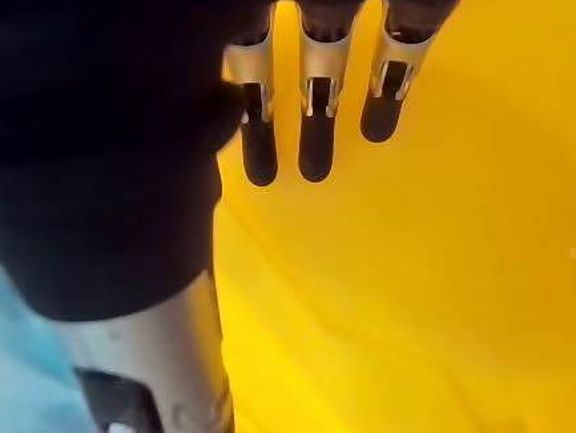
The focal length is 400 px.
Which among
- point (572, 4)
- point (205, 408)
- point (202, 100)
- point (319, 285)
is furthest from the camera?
point (319, 285)

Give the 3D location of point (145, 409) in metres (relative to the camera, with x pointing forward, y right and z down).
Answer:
(0.071, -0.025, 0.034)

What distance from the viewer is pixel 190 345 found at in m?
0.072

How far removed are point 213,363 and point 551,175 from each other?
0.136 m

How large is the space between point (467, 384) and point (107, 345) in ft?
0.723

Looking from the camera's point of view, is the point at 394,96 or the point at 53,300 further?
the point at 394,96

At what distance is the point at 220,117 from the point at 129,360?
42 mm

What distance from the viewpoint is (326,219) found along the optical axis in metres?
0.198

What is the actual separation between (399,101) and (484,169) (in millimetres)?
57

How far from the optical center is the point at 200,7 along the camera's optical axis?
0.050 metres

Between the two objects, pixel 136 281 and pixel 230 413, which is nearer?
pixel 136 281

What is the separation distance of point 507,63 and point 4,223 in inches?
5.54

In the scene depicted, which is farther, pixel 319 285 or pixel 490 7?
pixel 319 285

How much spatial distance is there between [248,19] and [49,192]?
3.6cm

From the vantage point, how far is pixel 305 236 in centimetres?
20.8

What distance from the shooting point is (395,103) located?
0.116 meters

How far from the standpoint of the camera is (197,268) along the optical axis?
0.227 feet

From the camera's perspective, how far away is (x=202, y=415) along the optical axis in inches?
3.15

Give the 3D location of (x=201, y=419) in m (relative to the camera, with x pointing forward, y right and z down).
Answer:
(0.080, -0.017, 0.040)

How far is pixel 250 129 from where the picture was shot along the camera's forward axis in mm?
122

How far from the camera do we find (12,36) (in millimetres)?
44

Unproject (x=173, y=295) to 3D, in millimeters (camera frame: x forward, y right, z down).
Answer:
(67, -19, 13)

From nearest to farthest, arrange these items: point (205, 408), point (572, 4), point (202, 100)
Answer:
point (202, 100) < point (205, 408) < point (572, 4)
